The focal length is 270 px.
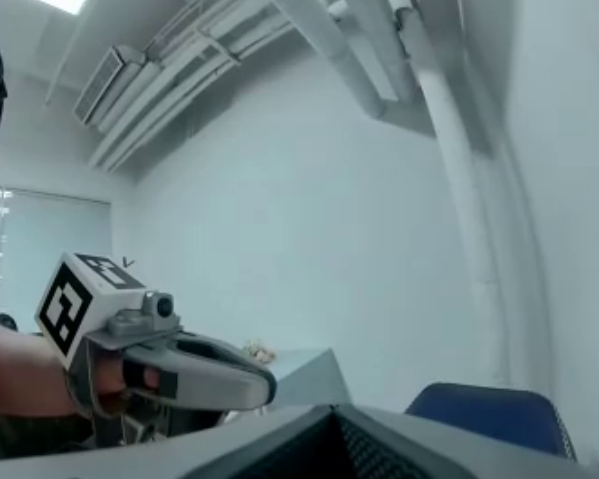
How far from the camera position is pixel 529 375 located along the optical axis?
2.626ft

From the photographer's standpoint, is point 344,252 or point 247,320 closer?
point 344,252

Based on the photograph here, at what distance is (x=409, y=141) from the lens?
4.336ft

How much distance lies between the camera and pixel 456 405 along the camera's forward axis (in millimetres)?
420

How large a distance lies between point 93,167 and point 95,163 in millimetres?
82

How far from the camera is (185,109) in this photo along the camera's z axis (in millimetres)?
2492

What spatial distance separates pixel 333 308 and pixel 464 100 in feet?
4.17

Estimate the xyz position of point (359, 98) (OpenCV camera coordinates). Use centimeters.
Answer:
(28.9, -72.6, 131.9)

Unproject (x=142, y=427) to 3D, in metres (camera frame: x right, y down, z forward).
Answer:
(-0.133, 0.147, 0.177)

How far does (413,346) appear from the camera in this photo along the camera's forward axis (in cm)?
120.0

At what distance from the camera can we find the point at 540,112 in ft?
1.48

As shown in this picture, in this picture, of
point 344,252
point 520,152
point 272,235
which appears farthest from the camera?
point 272,235

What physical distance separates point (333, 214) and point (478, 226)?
2.981 ft

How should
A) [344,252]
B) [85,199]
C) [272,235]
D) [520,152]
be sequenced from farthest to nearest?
[85,199] → [272,235] → [344,252] → [520,152]

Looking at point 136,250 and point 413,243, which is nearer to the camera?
point 413,243

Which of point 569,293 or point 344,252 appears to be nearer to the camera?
point 569,293

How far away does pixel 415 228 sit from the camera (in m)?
1.26

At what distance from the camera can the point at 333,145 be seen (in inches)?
61.48

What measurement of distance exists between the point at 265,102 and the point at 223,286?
53.33 inches

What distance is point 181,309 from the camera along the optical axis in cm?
220.6

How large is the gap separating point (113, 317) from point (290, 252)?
146.1cm

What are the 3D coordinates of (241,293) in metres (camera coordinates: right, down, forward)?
(-0.400, 0.365, 1.837)

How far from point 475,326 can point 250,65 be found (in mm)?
2370
